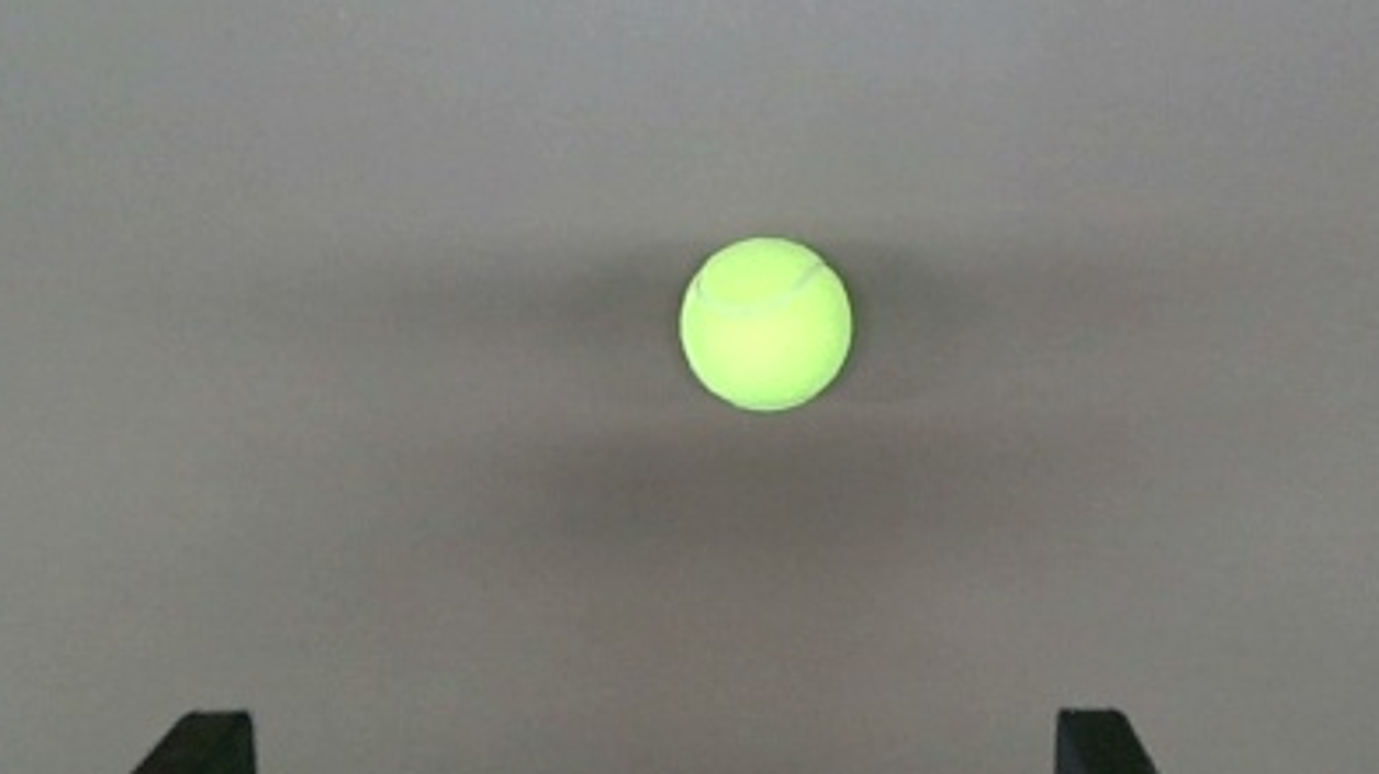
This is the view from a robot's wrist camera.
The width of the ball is 64 mm.
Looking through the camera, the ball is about 487 mm away.
